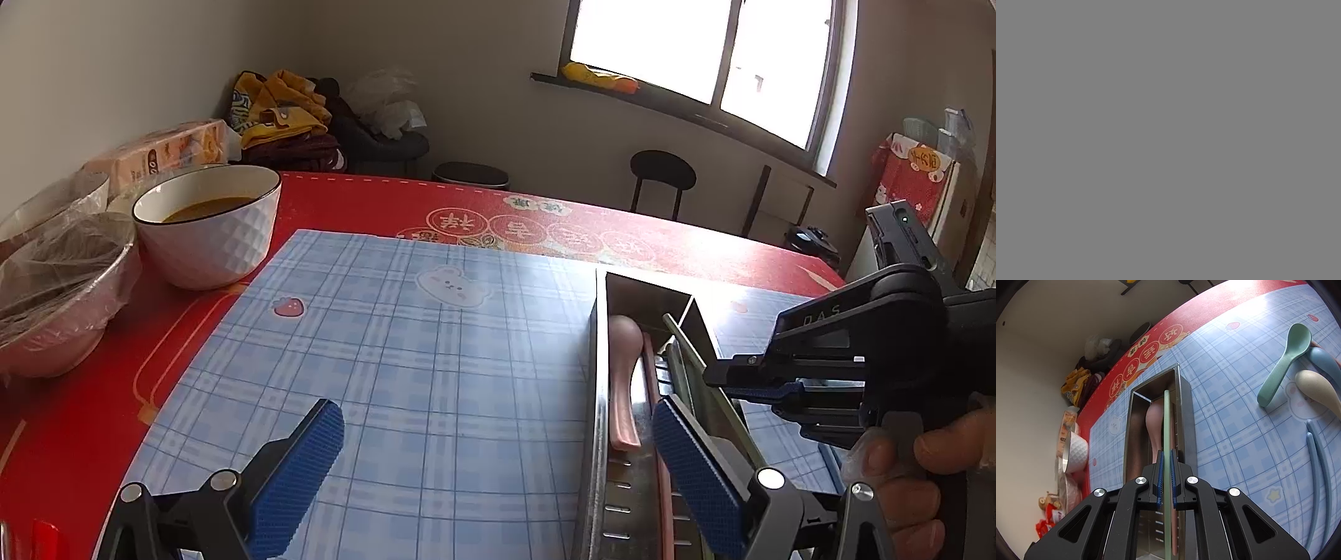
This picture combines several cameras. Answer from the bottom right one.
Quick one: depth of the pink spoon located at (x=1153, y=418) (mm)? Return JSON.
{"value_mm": 188}
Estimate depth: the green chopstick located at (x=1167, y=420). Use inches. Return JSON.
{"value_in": 5.6}
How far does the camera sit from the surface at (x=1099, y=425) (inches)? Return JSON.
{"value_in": 14.4}
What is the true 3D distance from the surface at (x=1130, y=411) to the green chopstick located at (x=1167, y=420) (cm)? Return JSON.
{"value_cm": 7.6}
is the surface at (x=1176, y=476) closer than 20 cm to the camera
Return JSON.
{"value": true}
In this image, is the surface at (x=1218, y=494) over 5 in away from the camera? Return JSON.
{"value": false}
